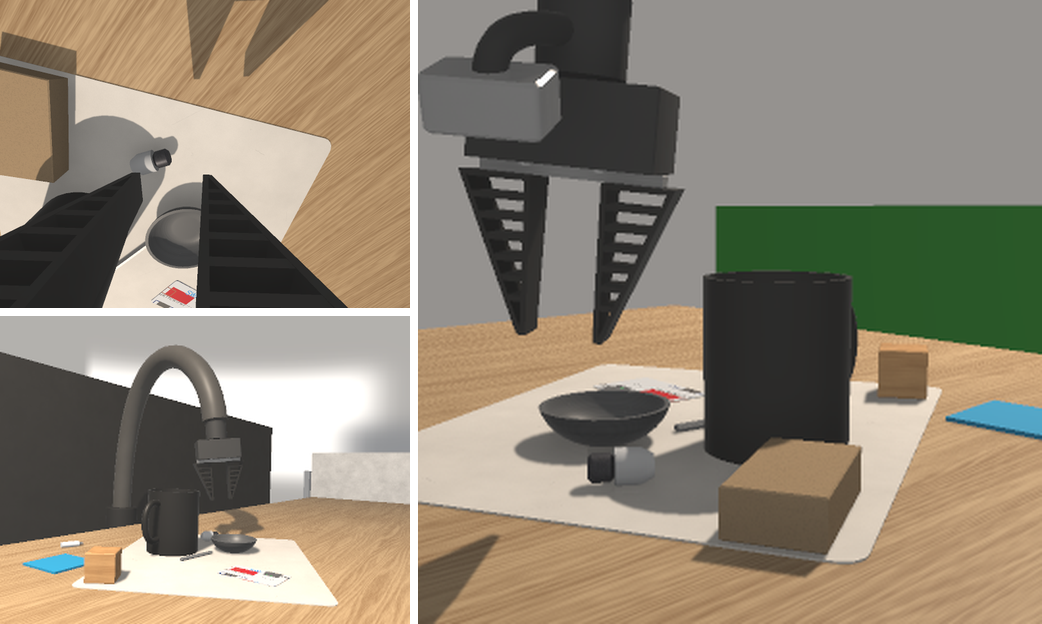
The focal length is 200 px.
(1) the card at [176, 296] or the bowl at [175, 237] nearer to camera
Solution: Of the two, the card at [176, 296] and the bowl at [175, 237], the one nearest the camera is the bowl.
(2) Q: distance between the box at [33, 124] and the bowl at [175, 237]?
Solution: The box at [33, 124] and the bowl at [175, 237] sit about 6.6 inches from each other.
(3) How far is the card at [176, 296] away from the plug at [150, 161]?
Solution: The actual distance between the card at [176, 296] and the plug at [150, 161] is close to 8.4 inches.
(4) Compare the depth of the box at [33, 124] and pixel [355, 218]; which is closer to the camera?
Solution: Comparing the box at [33, 124] with pixel [355, 218], the nearer to the camera is the box at [33, 124].
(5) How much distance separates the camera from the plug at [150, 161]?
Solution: The distance between the lens and the plug at [150, 161] is 6.6 inches.
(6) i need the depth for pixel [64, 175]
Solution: Pixel [64, 175] lies at roughly 7.3 inches from the camera.
